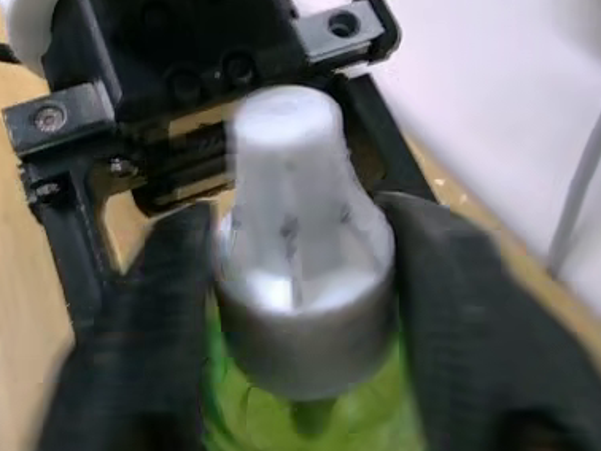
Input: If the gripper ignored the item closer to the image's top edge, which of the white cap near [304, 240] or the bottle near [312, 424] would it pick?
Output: The bottle.
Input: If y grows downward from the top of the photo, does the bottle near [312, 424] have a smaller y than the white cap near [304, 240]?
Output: No.
